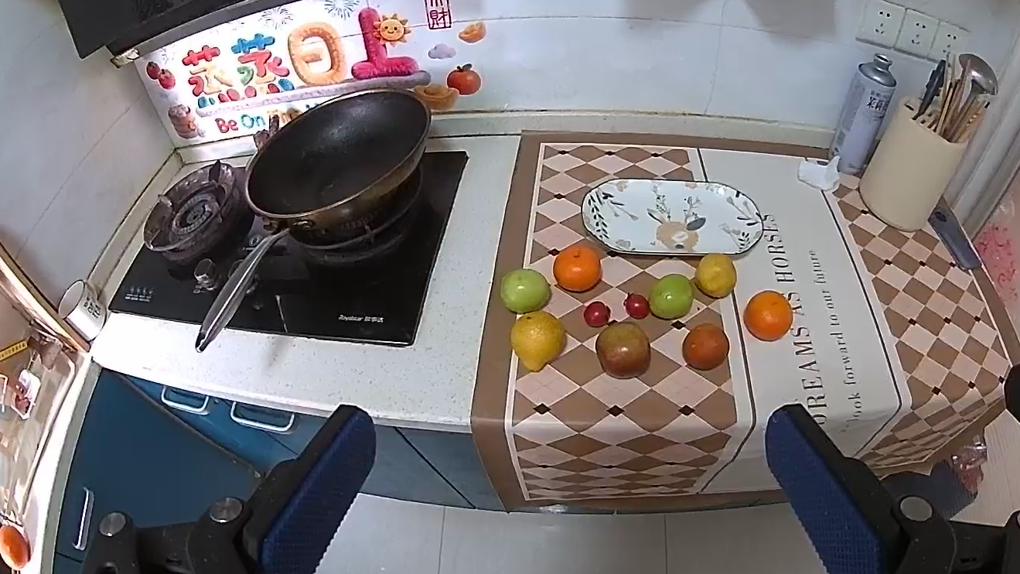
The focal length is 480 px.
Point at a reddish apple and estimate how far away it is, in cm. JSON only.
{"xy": [622, 349], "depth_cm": 51.7}
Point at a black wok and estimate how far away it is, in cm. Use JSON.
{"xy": [333, 158], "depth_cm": 71.6}
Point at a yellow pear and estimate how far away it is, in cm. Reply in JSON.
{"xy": [537, 339], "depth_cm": 52.9}
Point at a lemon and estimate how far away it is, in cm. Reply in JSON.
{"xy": [714, 275], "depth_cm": 59.7}
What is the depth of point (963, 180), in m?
0.73
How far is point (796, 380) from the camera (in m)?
0.54
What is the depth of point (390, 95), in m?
0.70
